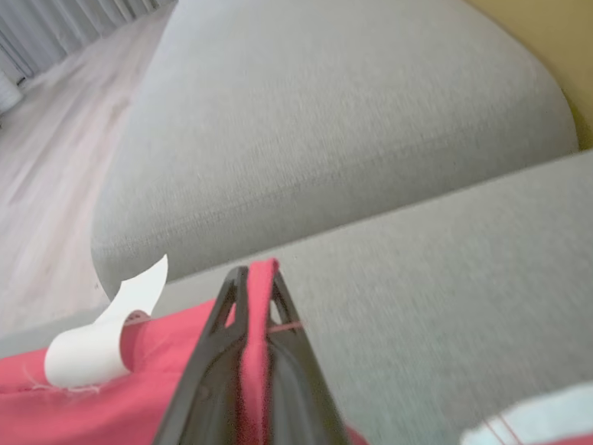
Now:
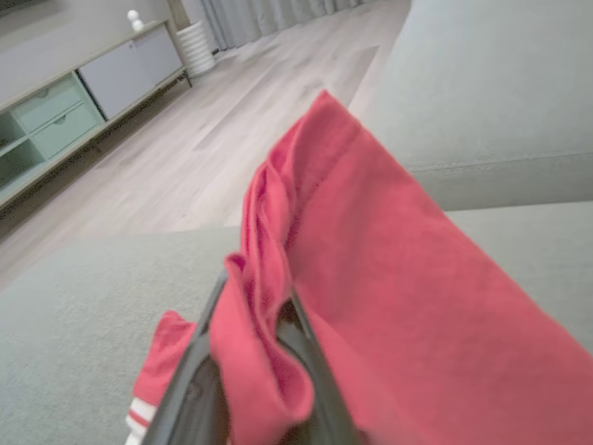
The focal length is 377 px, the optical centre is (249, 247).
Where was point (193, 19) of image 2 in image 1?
out of view
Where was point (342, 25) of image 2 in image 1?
[142, 33]
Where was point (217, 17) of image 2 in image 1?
[11, 45]
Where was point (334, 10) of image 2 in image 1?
[133, 17]
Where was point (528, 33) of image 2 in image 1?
[223, 68]
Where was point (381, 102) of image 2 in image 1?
[114, 160]
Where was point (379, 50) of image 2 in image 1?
hidden
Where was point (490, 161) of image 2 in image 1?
[187, 220]
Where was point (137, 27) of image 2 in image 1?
out of view
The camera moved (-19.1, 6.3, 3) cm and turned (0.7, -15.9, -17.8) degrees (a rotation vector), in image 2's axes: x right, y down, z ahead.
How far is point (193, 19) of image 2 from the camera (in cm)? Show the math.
Same point in image 1: out of view, so can't triangulate
Estimated depth ≈ 334.9 cm
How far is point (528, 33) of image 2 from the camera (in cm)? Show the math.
Same point in image 1: (223, 68)
Lens distortion: too large to triangulate
Estimated depth ≈ 50.1 cm
